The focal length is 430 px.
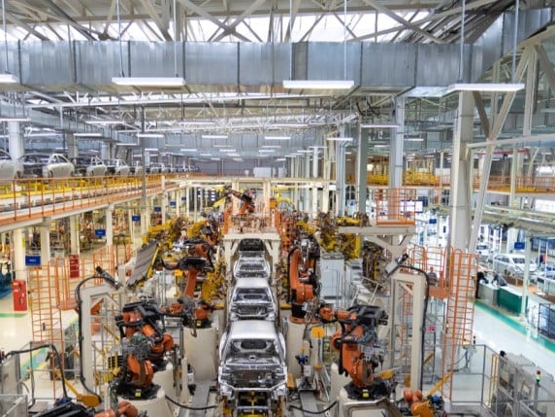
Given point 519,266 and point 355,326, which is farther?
point 519,266

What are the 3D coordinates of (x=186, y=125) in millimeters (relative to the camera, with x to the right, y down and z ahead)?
(-6207, -5630, 28839)

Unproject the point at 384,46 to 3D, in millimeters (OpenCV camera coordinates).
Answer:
(2217, -3361, 8900)

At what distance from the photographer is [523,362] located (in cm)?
842

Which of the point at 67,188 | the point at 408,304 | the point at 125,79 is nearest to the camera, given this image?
the point at 125,79

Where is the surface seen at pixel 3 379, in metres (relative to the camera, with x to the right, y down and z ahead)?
(-4.69, 2.92, 7.12)

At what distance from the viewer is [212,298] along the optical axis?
11.9 meters

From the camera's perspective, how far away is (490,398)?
8680 mm

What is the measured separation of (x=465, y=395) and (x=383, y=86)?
700cm

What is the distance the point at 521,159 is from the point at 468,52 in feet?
74.2

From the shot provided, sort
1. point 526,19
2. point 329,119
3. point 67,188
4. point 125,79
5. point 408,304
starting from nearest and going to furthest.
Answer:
point 125,79, point 526,19, point 408,304, point 67,188, point 329,119

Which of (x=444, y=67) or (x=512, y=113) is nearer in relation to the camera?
(x=444, y=67)

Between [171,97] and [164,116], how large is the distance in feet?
40.2

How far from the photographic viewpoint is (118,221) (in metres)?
33.1

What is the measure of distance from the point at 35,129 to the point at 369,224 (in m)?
22.9

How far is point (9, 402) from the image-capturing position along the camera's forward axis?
692 centimetres

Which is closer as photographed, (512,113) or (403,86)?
(403,86)

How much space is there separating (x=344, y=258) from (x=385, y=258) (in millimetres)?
2135

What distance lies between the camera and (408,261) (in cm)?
945

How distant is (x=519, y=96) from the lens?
54.5ft

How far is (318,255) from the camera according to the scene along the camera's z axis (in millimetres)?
12501

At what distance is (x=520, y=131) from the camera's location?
19.3m

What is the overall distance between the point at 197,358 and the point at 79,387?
2.64m
